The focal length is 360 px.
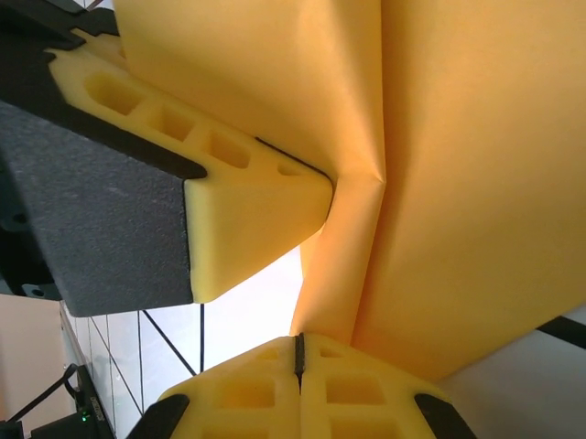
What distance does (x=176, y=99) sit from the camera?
7.8 cm

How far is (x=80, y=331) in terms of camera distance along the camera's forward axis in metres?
0.493

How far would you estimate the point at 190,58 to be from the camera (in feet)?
0.238

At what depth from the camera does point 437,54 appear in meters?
0.070

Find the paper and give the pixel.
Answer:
[458,183]

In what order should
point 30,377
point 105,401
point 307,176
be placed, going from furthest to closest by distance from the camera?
point 30,377 > point 105,401 > point 307,176

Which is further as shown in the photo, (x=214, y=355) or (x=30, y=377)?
(x=30, y=377)

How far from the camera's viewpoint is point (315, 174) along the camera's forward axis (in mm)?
86

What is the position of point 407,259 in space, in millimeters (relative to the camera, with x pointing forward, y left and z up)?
(80, -26, -8)

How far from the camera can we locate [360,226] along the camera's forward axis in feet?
0.272

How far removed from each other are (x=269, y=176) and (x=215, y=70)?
0.080ft

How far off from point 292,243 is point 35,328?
72.8 cm

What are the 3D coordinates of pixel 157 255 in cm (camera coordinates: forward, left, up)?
(7.4, 2.8, -0.7)

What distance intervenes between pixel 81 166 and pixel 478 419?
89 millimetres

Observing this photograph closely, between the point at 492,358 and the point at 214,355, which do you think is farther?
the point at 214,355

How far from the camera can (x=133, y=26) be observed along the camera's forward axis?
0.069m

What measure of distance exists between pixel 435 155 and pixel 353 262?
3.0cm

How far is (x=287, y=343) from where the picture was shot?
8.6cm
